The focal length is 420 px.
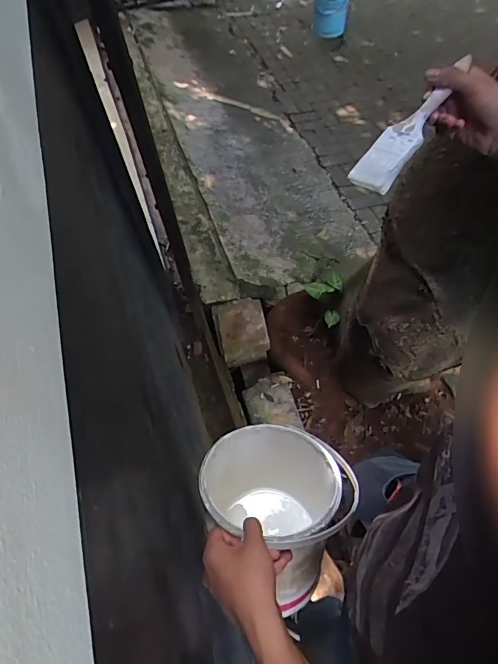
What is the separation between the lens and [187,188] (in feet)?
8.012

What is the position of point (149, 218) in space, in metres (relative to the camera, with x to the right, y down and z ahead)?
(-0.518, -0.593, 2.193)

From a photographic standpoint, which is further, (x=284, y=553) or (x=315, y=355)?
(x=315, y=355)

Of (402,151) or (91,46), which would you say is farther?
(91,46)

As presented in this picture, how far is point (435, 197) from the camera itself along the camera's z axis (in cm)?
77.7

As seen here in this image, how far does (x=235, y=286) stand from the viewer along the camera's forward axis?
6.677 feet

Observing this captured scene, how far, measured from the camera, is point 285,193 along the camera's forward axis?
2.495 metres

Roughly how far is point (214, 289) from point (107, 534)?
69.60 inches

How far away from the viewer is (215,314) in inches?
74.36

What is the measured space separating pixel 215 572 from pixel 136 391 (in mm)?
273

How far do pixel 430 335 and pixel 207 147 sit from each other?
224.7cm

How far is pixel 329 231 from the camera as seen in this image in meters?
2.339

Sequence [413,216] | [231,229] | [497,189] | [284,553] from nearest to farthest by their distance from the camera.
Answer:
[284,553], [497,189], [413,216], [231,229]

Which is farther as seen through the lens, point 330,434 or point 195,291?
point 195,291

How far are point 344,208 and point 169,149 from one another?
3.693ft

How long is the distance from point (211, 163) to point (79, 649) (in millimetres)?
2678

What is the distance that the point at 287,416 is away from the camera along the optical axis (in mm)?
1728

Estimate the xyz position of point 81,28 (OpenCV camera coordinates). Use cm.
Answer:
(-92.0, -166.0, 230.4)

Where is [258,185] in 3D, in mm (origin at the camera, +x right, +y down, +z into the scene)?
(59, -889, 2552)

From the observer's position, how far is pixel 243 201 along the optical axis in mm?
2412

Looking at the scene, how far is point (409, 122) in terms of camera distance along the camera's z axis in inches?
19.25

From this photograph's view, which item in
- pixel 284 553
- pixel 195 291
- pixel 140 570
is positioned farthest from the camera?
pixel 195 291

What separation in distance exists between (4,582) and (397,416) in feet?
5.700
